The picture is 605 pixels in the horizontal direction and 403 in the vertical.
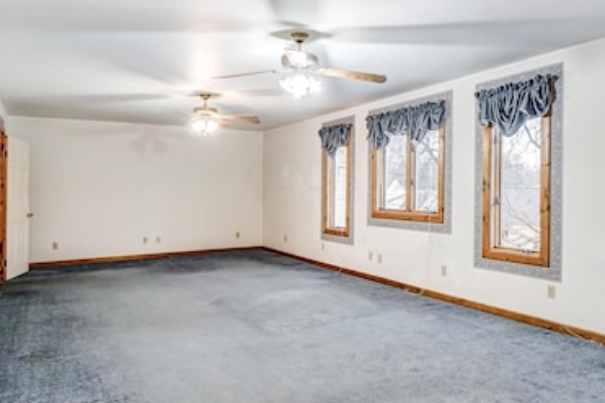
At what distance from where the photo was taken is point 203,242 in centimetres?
1013

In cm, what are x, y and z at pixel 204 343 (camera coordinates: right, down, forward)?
(-77, 113, 438)

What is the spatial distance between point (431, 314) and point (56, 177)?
6623 millimetres

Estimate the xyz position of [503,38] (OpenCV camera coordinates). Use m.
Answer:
(1.61, -1.30, 4.00)

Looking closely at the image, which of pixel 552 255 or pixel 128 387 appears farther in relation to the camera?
pixel 552 255

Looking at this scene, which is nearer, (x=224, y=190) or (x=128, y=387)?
(x=128, y=387)

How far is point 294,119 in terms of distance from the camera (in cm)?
897

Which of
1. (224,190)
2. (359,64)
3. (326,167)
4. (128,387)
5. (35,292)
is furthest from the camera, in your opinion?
(224,190)

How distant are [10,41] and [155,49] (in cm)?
110

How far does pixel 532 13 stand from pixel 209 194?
297 inches

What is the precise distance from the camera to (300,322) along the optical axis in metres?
4.97

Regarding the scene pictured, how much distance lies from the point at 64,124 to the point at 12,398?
6487mm

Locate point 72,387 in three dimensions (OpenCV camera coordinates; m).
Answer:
(-1.41, 1.15, 3.47)

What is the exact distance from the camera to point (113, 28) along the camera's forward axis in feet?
12.9

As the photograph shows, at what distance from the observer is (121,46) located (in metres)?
4.43

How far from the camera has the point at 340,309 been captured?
547 cm

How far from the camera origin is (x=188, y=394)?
3.31m

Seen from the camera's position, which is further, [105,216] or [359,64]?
[105,216]

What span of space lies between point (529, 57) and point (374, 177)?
2.85 meters

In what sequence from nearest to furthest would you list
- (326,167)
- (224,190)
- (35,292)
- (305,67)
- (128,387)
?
1. (128,387)
2. (305,67)
3. (35,292)
4. (326,167)
5. (224,190)

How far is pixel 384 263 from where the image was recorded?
6903 millimetres

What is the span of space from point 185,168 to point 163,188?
1.73ft

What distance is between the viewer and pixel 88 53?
4.66m
